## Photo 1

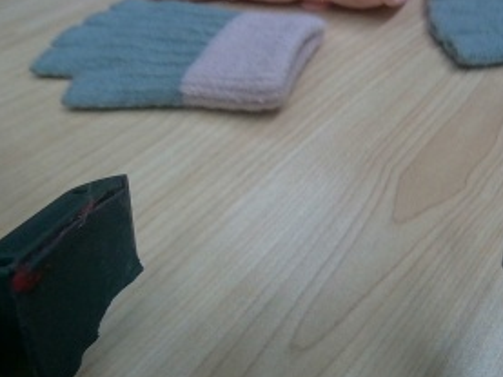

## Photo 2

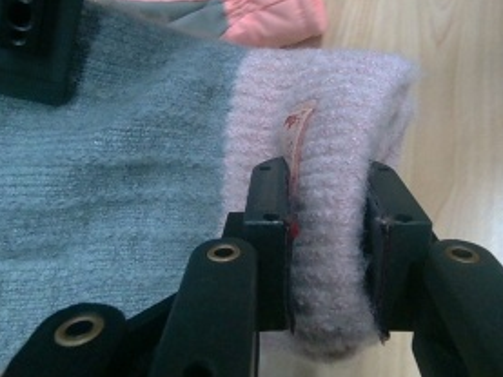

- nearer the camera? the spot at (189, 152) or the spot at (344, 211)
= spot at (344, 211)
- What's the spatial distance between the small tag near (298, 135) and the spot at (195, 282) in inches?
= 2.0
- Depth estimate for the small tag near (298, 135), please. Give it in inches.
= 3.9
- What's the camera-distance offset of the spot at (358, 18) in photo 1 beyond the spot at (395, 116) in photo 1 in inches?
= 2.6
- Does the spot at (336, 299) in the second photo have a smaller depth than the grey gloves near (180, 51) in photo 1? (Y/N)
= Y
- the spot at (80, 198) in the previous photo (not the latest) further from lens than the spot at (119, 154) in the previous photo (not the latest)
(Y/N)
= N
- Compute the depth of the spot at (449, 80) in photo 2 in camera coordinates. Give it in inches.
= 9.2
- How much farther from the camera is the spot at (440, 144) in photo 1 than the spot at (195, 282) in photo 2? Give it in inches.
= 4.1
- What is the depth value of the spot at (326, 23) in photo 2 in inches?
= 11.0
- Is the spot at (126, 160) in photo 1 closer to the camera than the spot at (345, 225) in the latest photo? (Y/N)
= N
